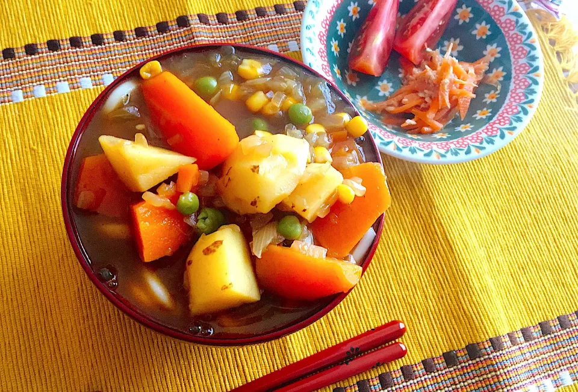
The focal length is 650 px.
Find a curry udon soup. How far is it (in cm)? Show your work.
Location: (226, 193)
Endpoints: (72, 171), (383, 210)
Span in the image = √((383 − 72)² + (210 − 171)²) = 313 px
Actual span ≈ 13.4 cm
Depth = focal length × actual span ÷ span in the image = 650 × 13.4 ÷ 313 = 27.8 cm
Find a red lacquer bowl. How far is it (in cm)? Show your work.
Location: (130, 306)
Endpoints: (73, 135), (323, 315)
Span in the image = √((323 − 73)² + (315 − 135)²) = 308 px
Actual span ≈ 12.9 cm
Depth = focal length × actual span ÷ span in the image = 650 × 12.9 ÷ 308 = 27.2 cm
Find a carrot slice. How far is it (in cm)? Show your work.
Location: (303, 274)
Endpoints: (255, 269), (357, 280)
Span in the image = √((357 − 255)² + (280 − 269)²) = 103 px
Actual span ≈ 4.3 cm
Depth = focal length × actual span ÷ span in the image = 650 × 4.3 ÷ 103 = 27.1 cm
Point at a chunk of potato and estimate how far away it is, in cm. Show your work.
Location: (141, 162)
Endpoints: (104, 153), (192, 162)
Span in the image = √((192 − 104)² + (162 − 153)²) = 88 px
Actual span ≈ 3.7 cm
Depth = focal length × actual span ÷ span in the image = 650 × 3.7 ÷ 88 = 27.3 cm
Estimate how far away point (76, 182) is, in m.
0.279
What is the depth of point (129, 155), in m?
0.268
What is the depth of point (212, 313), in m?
0.274
